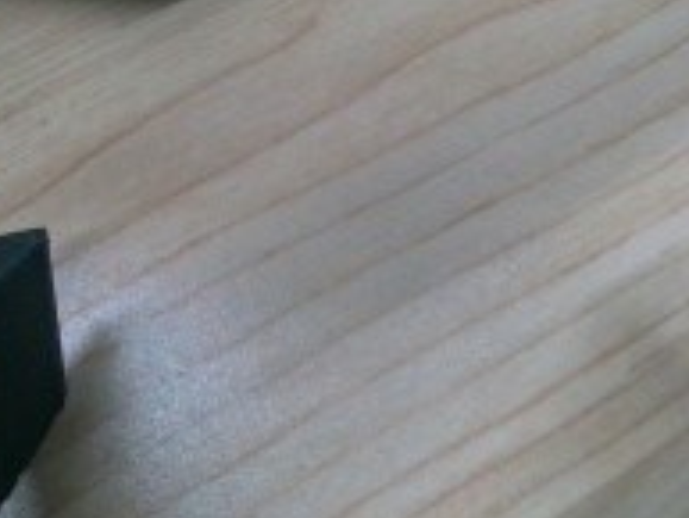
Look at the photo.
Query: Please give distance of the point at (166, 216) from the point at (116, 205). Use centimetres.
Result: 0.9
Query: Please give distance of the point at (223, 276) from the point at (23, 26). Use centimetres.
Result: 7.0
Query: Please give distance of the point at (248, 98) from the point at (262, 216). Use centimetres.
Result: 2.6
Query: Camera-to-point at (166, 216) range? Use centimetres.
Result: 12.7
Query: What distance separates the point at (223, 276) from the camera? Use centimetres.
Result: 12.2
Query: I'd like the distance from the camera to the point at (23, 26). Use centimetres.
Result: 14.7
